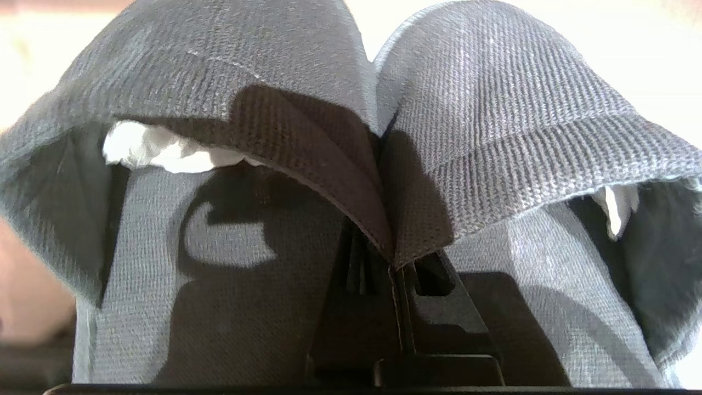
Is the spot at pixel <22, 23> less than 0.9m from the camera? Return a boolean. true
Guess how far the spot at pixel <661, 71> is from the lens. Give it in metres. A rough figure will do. 0.42m
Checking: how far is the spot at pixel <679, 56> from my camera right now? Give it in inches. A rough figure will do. 16in
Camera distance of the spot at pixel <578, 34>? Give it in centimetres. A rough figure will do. 41cm
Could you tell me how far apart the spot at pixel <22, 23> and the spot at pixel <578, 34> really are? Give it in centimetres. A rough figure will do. 66cm
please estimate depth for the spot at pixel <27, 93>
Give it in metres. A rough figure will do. 0.45m
